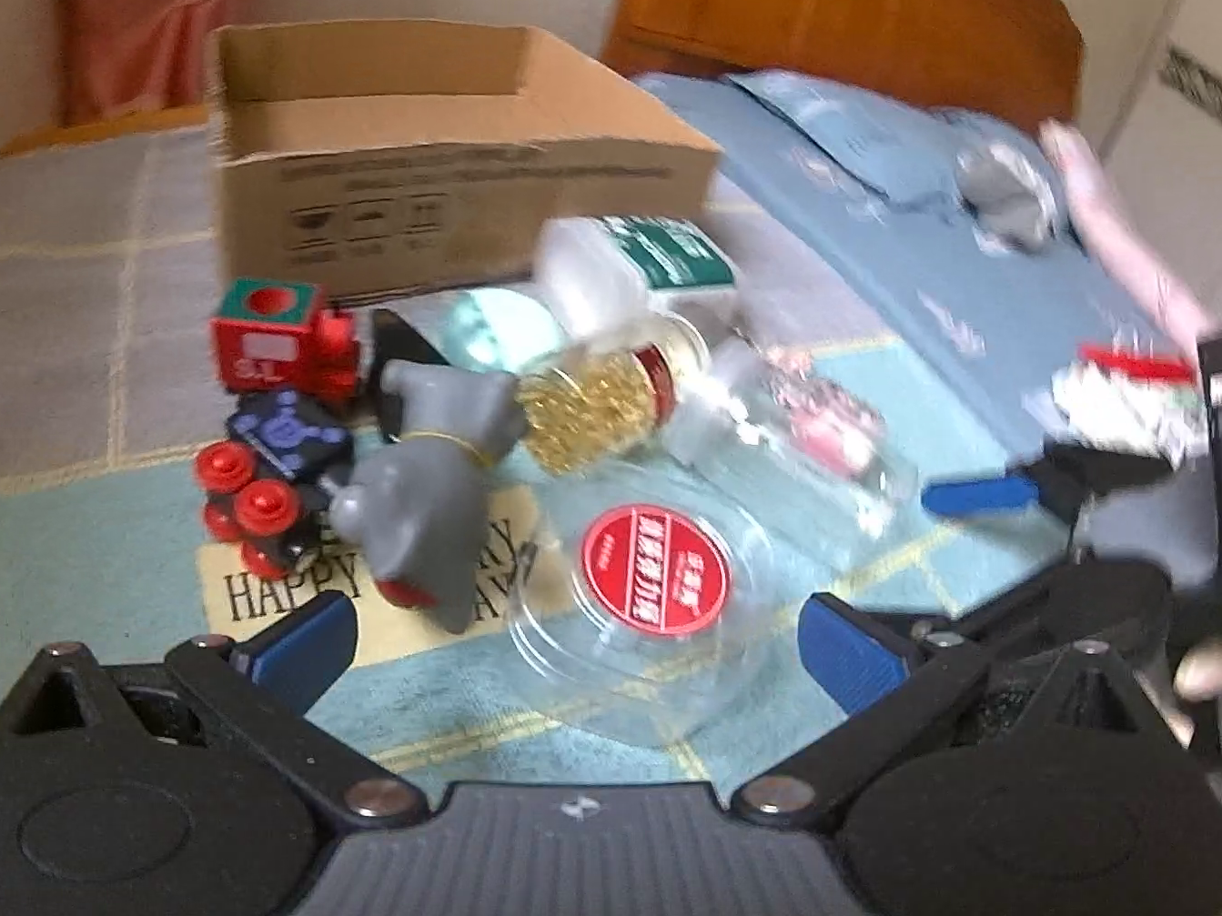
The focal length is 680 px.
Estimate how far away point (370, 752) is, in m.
0.165
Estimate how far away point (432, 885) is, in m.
0.047
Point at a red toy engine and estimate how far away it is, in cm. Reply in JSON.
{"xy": [276, 333], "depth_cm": 20.6}
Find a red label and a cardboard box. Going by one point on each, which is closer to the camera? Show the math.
Red label: pixel (650, 563), depth ≈ 17.8 cm
Cardboard box: pixel (387, 156), depth ≈ 24.6 cm
Comparison: 17.8 < 24.6
Closer: red label
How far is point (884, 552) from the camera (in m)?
0.263
